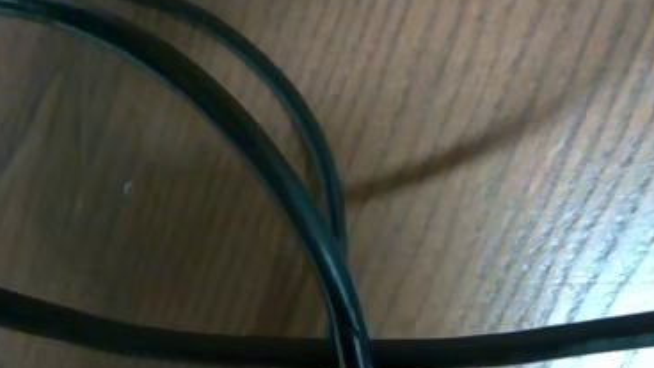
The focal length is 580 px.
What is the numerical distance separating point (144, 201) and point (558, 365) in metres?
0.11

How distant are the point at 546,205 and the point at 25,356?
13.9 centimetres

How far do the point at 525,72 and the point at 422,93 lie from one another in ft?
0.07

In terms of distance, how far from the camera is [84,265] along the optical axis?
5.95 inches

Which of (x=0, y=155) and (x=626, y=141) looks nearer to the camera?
(x=626, y=141)

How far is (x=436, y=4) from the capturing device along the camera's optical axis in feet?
0.42

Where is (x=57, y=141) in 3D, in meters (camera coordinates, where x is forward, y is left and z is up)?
(0.152, 0.068, 0.011)

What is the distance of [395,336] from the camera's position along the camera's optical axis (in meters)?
0.13

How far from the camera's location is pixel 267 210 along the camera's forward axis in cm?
13.8

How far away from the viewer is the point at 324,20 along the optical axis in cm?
13.4

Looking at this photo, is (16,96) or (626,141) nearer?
(626,141)

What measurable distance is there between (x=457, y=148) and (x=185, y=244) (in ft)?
0.23

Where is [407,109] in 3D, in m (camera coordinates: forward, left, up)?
(0.130, -0.018, 0.017)

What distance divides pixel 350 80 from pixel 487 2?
0.03 metres

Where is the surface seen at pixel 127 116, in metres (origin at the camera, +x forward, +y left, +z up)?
(0.147, 0.049, 0.017)

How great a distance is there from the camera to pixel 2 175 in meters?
0.16

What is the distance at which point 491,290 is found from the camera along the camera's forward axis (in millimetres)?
127

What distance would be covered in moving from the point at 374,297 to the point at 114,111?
79 millimetres

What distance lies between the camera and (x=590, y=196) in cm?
12.1

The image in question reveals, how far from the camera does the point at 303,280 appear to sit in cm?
13.6
